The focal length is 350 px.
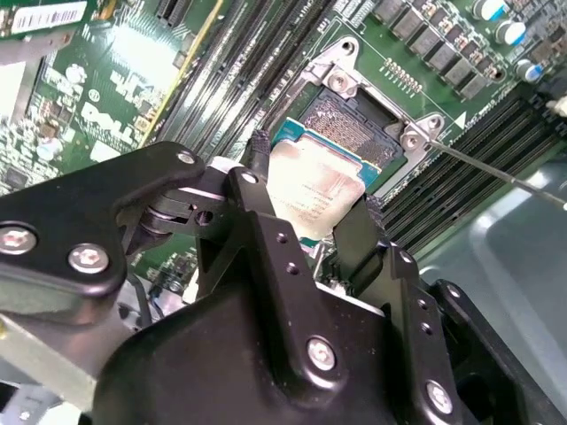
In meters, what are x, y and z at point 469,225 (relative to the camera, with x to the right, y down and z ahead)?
(0.108, 0.008, 0.200)

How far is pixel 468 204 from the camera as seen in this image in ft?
0.632

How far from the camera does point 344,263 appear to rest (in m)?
0.139

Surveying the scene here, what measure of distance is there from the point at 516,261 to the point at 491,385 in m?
0.106

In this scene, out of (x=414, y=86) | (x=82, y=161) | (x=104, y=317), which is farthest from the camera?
(x=82, y=161)

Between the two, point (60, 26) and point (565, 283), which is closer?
point (60, 26)

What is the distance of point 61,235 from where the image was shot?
0.062 meters

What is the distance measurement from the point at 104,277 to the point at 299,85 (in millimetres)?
127

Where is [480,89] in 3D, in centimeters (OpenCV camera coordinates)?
(8.7, -5.3, 15.3)

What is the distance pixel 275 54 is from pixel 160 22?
0.164 feet

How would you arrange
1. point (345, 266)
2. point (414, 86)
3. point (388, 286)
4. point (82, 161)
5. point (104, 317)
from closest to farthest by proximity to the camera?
1. point (104, 317)
2. point (388, 286)
3. point (345, 266)
4. point (414, 86)
5. point (82, 161)

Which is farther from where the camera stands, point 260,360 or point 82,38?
point 82,38

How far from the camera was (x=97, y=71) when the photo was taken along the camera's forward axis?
0.525ft

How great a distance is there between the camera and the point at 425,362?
74mm

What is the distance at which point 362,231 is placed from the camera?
0.452 feet

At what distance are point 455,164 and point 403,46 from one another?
67 mm

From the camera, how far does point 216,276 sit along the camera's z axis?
96 millimetres

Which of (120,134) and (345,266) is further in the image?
(120,134)

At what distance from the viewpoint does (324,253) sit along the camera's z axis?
0.216 m

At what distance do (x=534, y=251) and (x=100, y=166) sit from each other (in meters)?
0.186

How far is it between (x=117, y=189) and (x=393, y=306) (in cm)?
7.5

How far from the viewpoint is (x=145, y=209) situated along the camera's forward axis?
0.317ft

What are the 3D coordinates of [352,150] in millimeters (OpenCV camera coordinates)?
(35, -30, 175)
